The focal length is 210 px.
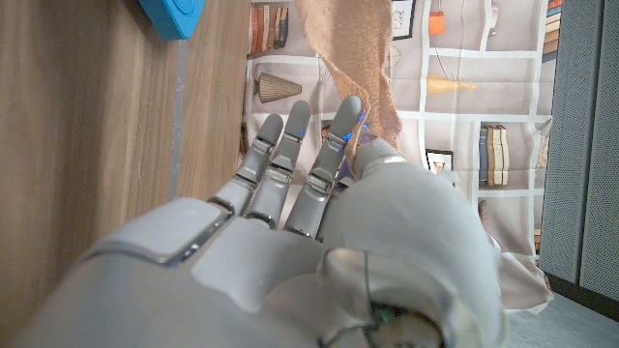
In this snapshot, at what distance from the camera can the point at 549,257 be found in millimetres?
1156

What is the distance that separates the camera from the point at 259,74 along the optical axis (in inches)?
24.04

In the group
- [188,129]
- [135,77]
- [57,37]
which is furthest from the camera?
[188,129]

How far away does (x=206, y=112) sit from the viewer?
1.444ft

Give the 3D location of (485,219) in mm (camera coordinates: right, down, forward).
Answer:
(494, 103, 621)

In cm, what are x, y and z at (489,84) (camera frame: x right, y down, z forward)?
(49.2, -25.0, 60.1)

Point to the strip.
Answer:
(349, 48)

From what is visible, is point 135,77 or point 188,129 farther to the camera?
point 188,129

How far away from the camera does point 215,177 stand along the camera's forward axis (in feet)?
1.62

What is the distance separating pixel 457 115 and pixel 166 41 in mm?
688

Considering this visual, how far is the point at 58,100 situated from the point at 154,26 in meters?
0.14

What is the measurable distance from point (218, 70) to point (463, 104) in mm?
645

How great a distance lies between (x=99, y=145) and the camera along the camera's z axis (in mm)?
239

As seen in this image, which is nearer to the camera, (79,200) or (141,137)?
(79,200)

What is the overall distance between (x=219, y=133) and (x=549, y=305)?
5.029 feet

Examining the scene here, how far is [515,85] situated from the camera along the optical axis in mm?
599

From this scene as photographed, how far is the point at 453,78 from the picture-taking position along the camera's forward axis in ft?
1.96

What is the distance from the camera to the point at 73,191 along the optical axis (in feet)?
0.72
